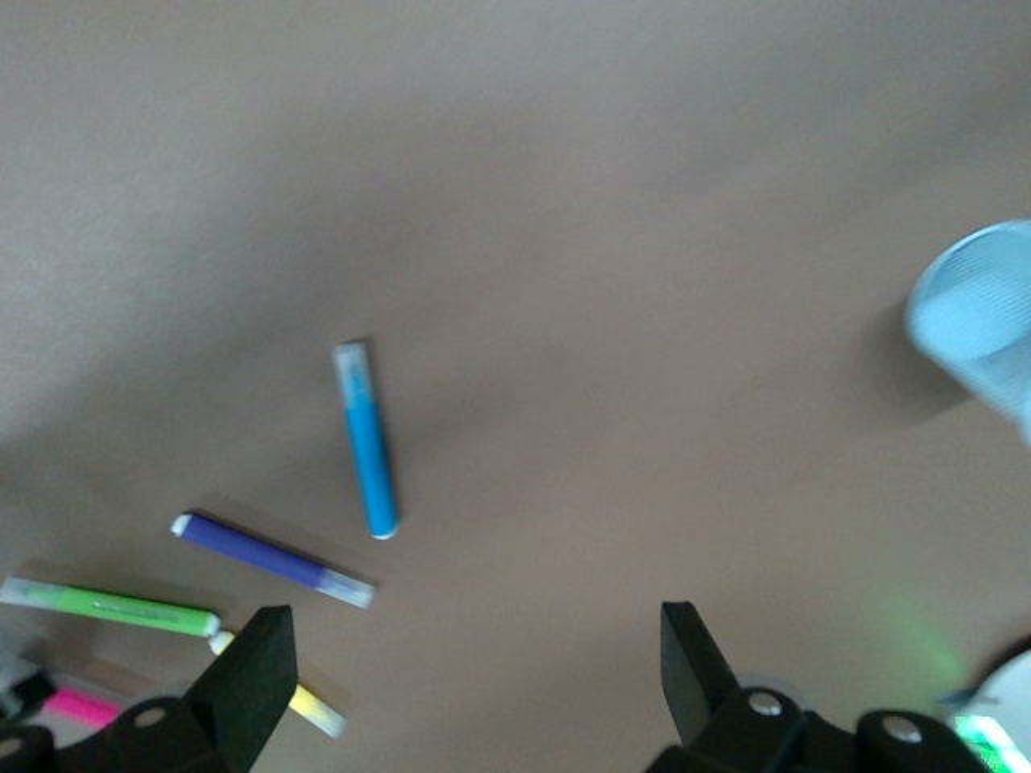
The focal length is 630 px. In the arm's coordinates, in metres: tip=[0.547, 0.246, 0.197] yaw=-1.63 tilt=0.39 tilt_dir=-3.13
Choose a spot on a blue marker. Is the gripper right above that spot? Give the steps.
Blue marker: pixel (348, 355)
Where the gripper would land: (483, 320)
Error right in the image ≈ -0.074 m
Error up in the image ≈ -0.017 m
Image right, in the arm's axes = (cos(yaw), sin(yaw)) = (cos(-1.63), sin(-1.63)) = (-0.059, -0.998)
Image up, in the arm's axes = (-sin(yaw), cos(yaw)) = (0.998, -0.059)
Move = error right × image right + error up × image up = -0.074 × (-0.059, -0.998) + (-0.017) × (0.998, -0.059) = (-0.013, 0.075) m
Goal = tip + move = (0.547, 0.246) + (-0.013, 0.075) = (0.534, 0.321) m
Distance to move = √((-0.013)² + 0.075²) = 0.076 m
Lined up (within 0.02 m)? 0.076 ≥ 0.02, so no
